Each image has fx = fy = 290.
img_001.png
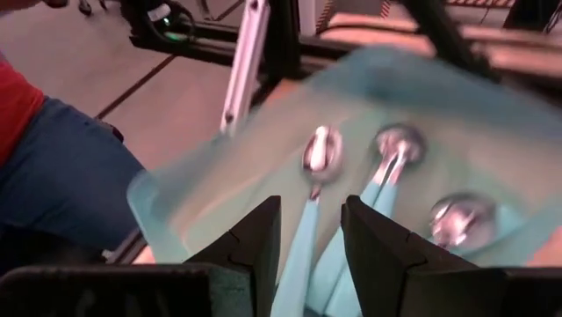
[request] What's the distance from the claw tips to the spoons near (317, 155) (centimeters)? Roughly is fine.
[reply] 15 cm
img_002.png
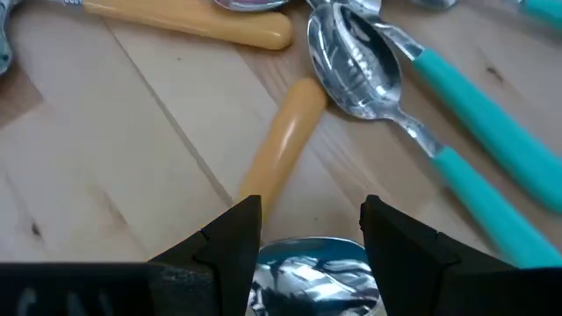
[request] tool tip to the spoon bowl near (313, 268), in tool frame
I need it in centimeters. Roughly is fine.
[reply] Right by 0 cm / down by 2 cm / back by 1 cm
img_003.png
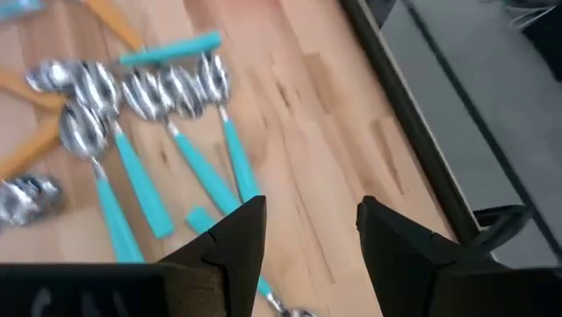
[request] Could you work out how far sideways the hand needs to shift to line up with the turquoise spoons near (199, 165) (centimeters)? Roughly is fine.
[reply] Left by 10 cm
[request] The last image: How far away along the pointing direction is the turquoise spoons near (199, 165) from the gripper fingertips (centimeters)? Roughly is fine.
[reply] 18 cm
